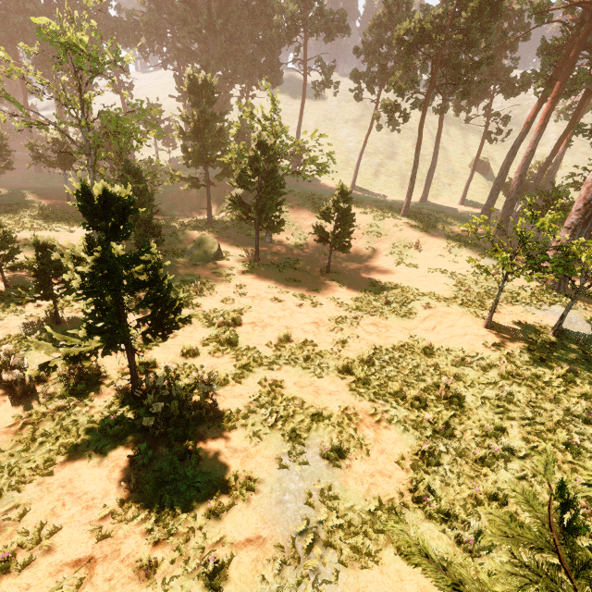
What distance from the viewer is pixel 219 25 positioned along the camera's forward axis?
127ft

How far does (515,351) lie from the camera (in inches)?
473

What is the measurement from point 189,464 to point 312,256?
20.2 m

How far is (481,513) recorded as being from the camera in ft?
21.2

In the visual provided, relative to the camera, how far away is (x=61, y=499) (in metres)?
6.17

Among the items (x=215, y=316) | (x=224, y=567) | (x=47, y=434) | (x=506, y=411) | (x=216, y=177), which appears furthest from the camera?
(x=216, y=177)

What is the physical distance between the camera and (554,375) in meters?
10.5

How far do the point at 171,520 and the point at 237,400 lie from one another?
3.54 metres

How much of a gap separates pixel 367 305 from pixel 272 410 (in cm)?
968

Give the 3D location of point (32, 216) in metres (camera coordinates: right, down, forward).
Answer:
(-22.87, -6.87, 25.72)

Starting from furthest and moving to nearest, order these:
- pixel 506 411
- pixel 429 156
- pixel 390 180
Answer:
pixel 429 156
pixel 390 180
pixel 506 411

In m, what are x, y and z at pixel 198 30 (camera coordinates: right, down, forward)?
(-12.64, -34.33, 38.34)

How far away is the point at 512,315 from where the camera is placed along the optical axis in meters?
15.3

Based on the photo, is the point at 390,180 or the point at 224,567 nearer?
the point at 224,567

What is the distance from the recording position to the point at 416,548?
2732mm

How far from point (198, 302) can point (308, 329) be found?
236 inches

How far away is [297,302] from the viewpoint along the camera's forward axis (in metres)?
16.3

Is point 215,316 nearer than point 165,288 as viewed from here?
No

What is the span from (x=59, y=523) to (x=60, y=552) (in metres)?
0.58

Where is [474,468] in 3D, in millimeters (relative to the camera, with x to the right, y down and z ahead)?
(4658, 4489, 7703)

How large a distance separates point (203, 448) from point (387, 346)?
8506mm

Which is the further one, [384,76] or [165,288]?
[384,76]

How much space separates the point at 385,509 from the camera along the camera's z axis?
21.2ft
